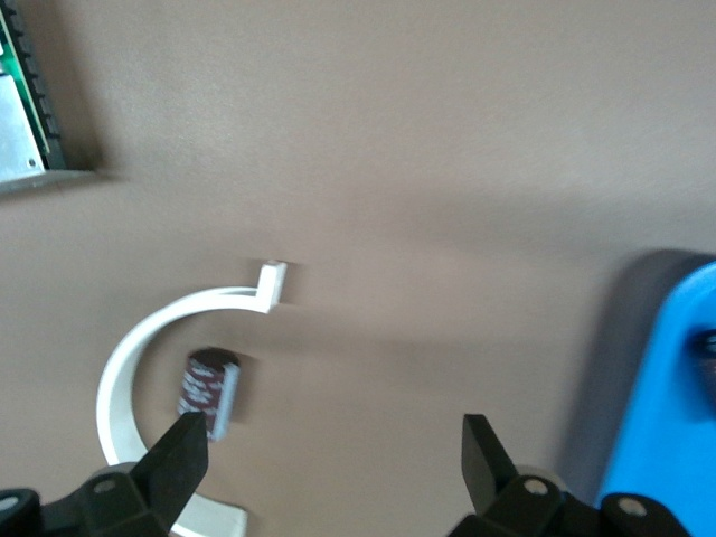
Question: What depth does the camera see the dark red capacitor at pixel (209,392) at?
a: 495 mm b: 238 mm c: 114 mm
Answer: b

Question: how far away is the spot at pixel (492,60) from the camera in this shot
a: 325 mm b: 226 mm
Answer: b

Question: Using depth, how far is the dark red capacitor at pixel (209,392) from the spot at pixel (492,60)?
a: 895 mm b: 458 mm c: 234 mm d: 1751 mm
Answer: c

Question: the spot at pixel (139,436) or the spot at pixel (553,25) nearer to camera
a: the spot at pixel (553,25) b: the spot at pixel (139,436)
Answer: a

